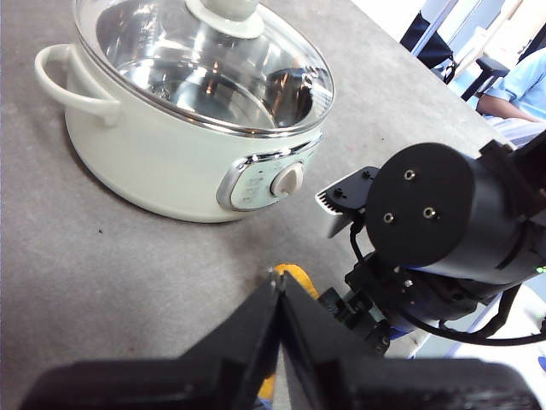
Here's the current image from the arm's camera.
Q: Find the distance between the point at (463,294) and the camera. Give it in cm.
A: It's 25.5 cm away.
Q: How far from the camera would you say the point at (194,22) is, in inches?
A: The depth is 13.1 in.
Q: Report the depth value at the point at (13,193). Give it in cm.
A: Roughly 33.9 cm from the viewpoint.
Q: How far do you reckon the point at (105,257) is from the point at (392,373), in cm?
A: Approximately 32.8 cm.
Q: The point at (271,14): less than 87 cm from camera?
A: Yes
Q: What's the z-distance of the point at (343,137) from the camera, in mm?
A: Approximately 607 mm.
